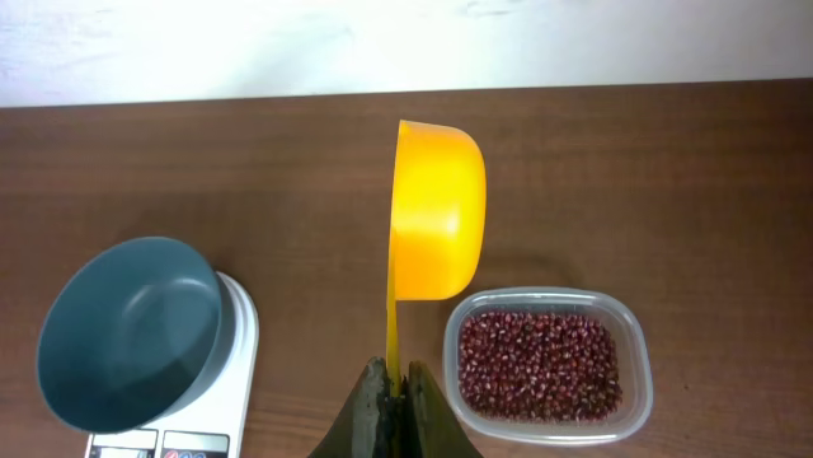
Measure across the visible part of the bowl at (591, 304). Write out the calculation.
Physical size ~ 16.1 cm
Opposite edges: (443, 367), (649, 367)
Apparent size = 649 - 443 = 206 px
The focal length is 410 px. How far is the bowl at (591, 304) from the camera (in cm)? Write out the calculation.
Depth = focal length * physical size / apparent size = 410 * 16.1 / 206 = 32.0 cm
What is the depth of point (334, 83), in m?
0.551
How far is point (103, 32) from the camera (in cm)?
48.9
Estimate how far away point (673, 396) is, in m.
0.378
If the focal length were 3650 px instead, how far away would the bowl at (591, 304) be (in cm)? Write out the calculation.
Depth = focal length * physical size / apparent size = 3650 * 16.1 / 206 = 285.3 cm
